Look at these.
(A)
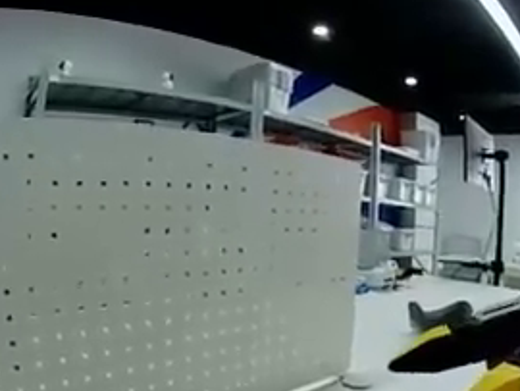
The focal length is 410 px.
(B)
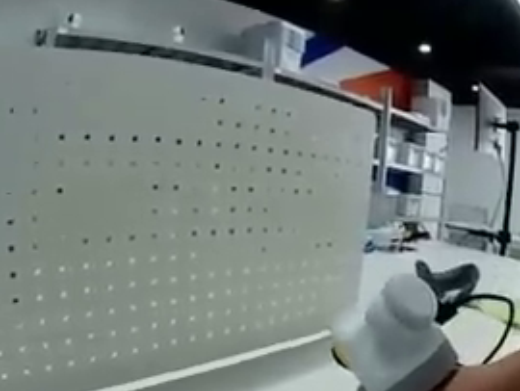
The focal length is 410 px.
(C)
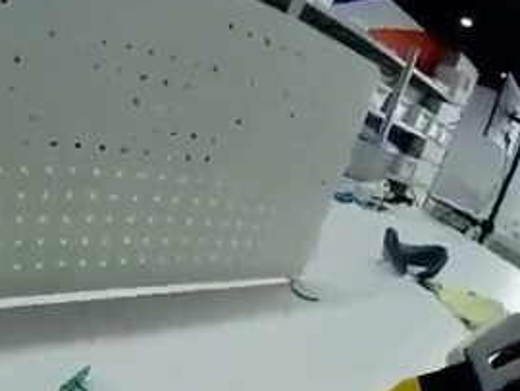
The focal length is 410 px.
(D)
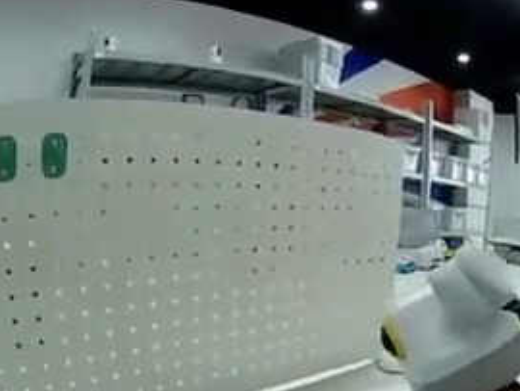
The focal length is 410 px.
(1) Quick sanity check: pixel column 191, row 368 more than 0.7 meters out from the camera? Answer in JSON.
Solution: {"estimate": false}
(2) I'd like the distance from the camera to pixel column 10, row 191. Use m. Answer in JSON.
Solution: {"estimate_m": 0.34}
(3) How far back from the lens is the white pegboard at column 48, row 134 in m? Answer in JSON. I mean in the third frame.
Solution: {"estimate_m": 0.35}
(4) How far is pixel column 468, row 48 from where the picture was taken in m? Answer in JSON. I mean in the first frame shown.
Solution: {"estimate_m": 3.85}
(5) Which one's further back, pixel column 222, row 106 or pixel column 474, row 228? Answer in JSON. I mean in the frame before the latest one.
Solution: {"estimate": "pixel column 474, row 228"}
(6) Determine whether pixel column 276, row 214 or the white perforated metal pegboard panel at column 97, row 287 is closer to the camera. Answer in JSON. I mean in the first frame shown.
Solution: {"estimate": "white perforated metal pegboard panel at column 97, row 287"}
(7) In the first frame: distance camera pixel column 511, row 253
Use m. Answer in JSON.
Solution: {"estimate_m": 4.93}
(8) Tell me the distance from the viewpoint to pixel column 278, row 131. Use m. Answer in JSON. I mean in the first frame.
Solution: {"estimate_m": 3.56}
